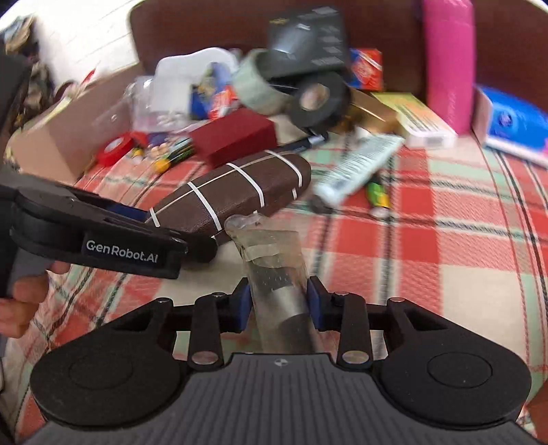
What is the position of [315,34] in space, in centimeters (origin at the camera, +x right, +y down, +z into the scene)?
(4.1, -22.9, 25.0)

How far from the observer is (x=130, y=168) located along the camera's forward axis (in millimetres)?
304

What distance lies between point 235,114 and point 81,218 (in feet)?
0.778

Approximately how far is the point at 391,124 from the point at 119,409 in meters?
0.287

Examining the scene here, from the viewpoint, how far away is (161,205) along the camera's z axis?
0.620 ft

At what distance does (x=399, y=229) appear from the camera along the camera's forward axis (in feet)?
0.601

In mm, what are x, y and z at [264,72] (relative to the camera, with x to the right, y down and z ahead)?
(-22, -188, 285)

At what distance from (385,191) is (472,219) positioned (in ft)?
0.275

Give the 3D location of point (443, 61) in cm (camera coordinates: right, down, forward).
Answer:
(18.8, -18.8, 21.1)

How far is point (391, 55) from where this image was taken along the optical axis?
276 millimetres

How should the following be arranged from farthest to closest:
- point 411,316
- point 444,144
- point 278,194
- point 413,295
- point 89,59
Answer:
point 89,59 > point 444,144 > point 278,194 > point 413,295 > point 411,316

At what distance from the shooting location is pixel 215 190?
0.635 feet

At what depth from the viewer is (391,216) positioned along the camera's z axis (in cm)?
19.3

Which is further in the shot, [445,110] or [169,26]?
[169,26]

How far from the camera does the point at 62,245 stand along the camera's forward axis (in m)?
0.075

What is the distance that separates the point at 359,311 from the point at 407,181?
174mm

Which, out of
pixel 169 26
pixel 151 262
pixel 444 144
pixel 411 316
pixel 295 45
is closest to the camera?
pixel 411 316

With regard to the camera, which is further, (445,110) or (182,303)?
(445,110)

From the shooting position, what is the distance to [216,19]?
30.8cm

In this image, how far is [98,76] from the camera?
465 millimetres

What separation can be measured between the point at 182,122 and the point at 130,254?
29.8 centimetres

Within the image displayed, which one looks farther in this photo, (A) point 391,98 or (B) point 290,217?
(A) point 391,98

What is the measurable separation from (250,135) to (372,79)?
0.651 feet
